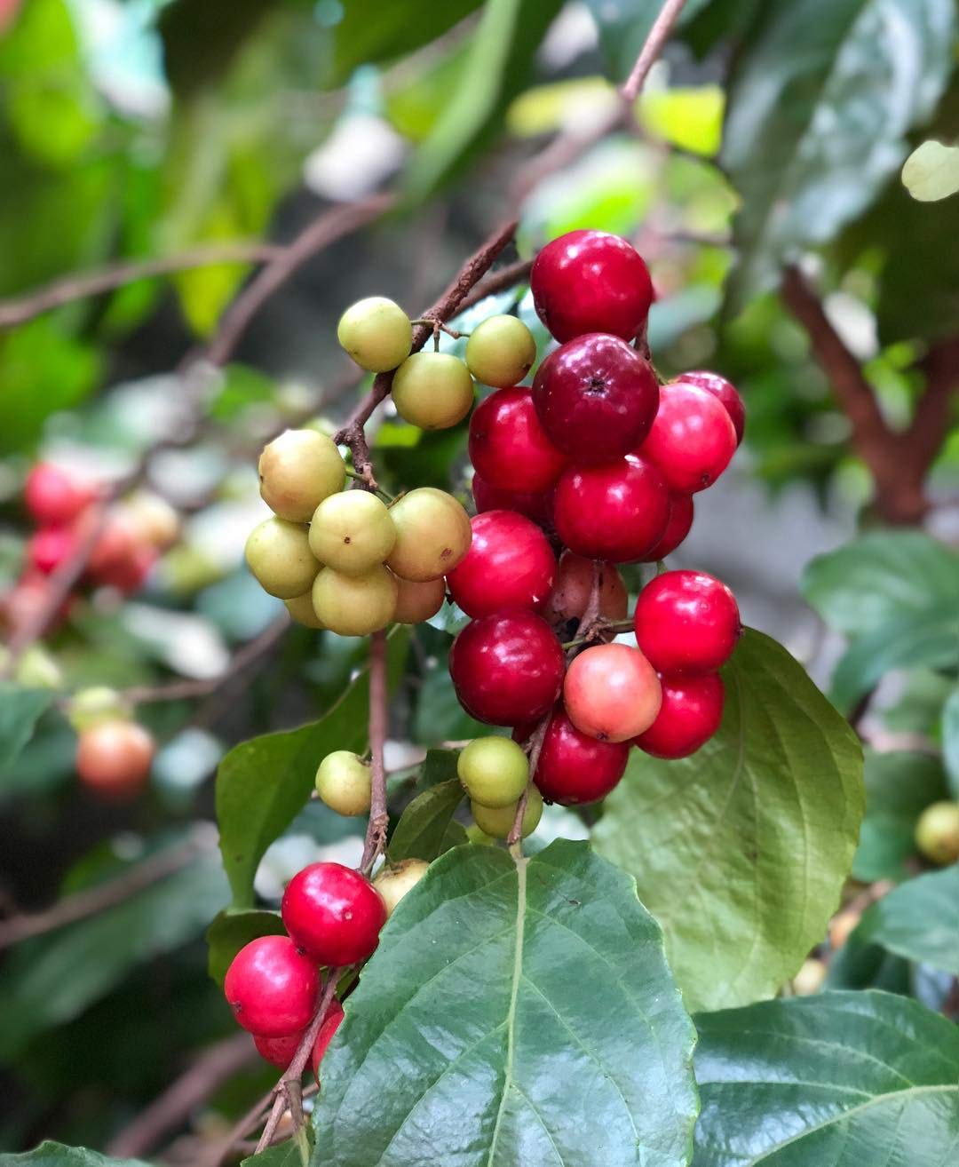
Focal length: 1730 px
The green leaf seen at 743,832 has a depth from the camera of 33.1 cm.
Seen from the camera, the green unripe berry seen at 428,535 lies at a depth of 28.5 cm.
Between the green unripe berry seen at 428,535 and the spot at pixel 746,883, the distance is 9.7 cm.
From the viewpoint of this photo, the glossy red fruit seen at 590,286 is 29.2 cm away.
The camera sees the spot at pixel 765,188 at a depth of 42.7 cm.
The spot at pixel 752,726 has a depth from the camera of 33.0 cm.
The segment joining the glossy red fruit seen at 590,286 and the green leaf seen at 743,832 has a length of 11.0 cm.
